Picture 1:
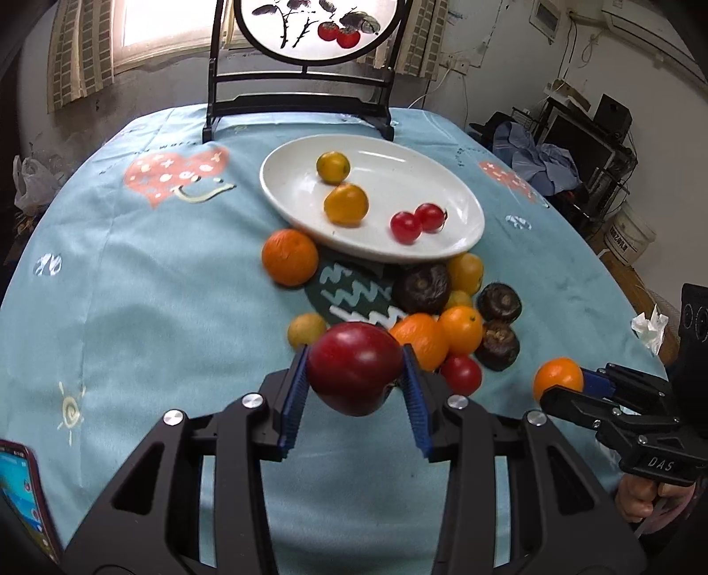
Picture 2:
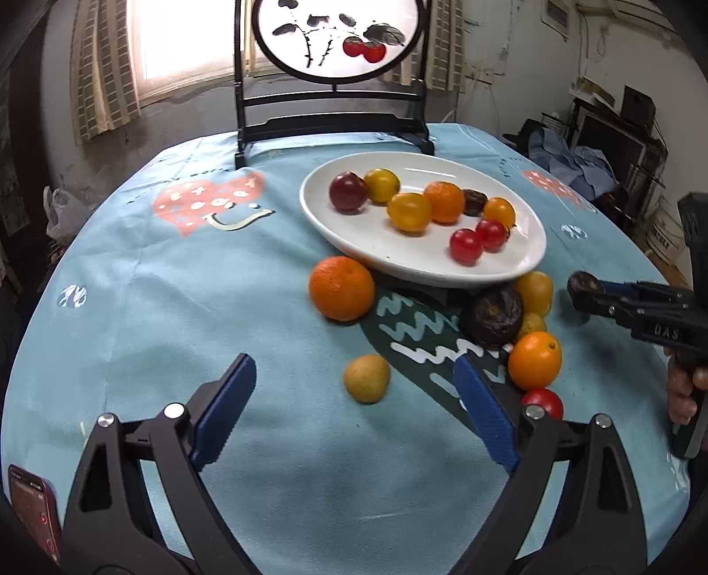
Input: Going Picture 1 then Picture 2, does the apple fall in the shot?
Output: no
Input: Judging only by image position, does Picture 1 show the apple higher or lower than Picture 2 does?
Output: lower
